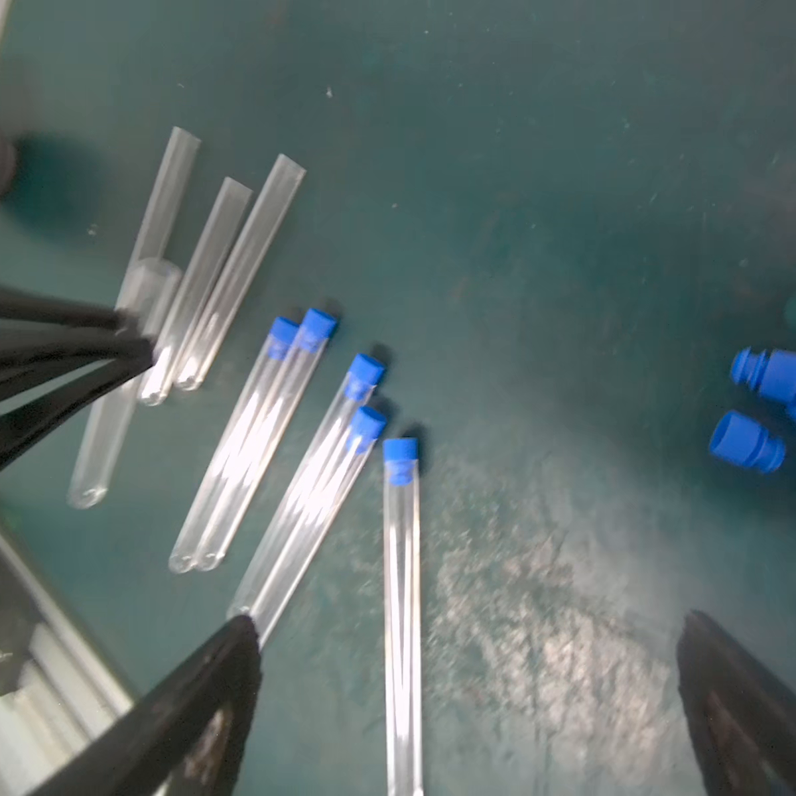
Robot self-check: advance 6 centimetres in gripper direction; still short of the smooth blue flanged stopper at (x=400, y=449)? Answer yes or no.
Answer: Yes
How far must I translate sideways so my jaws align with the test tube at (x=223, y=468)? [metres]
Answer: Left 0.147 metres
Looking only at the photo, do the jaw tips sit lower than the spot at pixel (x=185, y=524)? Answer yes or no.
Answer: Yes
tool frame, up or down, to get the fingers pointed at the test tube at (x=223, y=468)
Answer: Down
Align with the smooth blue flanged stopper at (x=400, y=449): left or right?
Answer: Left
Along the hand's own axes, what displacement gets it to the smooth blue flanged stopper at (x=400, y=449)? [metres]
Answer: Left 0.030 metres, then down 0.031 metres, then forward 0.115 metres
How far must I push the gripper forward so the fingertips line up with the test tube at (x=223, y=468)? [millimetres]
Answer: About 160 millimetres
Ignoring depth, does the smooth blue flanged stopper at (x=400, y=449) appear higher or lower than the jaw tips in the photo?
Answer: Higher
